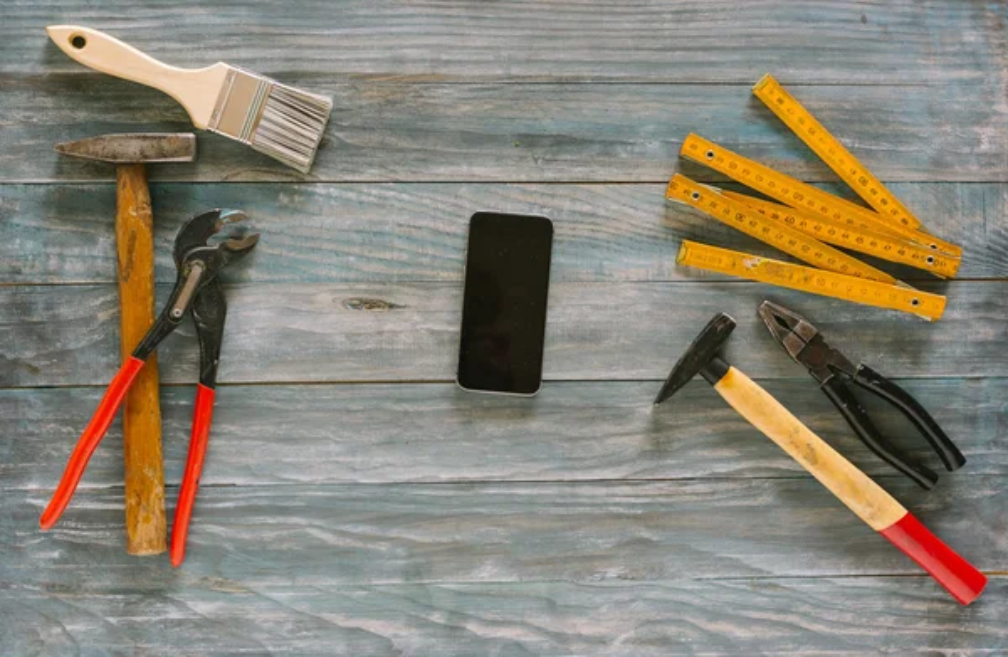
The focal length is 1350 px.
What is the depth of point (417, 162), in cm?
104.9
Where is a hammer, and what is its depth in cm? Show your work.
Pixel: (136, 321)
Edge pixels: (133, 136), (147, 553)
Size in pixels = sqrt((147 - 133)^2 + (553 - 136)^2) = 417 px
Actual size ≈ 31.4 cm
Depth = focal length * actual size / size in pixels = 1350 * 31.4 / 417 = 101.7 cm
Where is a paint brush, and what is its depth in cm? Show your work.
Pixel: (214, 96)
Edge pixels: (46, 29), (321, 136)
Size in pixels = sqrt((321 - 46)^2 + (136 - 29)^2) = 295 px
Actual size ≈ 22.1 cm
Depth = focal length * actual size / size in pixels = 1350 * 22.1 / 295 = 101.1 cm
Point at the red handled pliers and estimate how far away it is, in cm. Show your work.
Pixel: (210, 335)
Edge pixels: (49, 526), (231, 210)
Size in pixels = sqrt((231 - 49)^2 + (526 - 210)^2) = 365 px
Actual size ≈ 27.2 cm
Depth = focal length * actual size / size in pixels = 1350 * 27.2 / 365 = 100.6 cm
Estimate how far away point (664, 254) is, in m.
1.060
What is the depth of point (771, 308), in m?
1.042
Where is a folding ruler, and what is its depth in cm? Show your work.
Pixel: (813, 220)
Edge pixels: (682, 153), (955, 274)
Size in pixels = sqrt((955 - 682)^2 + (274 - 153)^2) = 299 px
Actual size ≈ 23.1 cm
Depth = focal length * actual size / size in pixels = 1350 * 23.1 / 299 = 104.3 cm
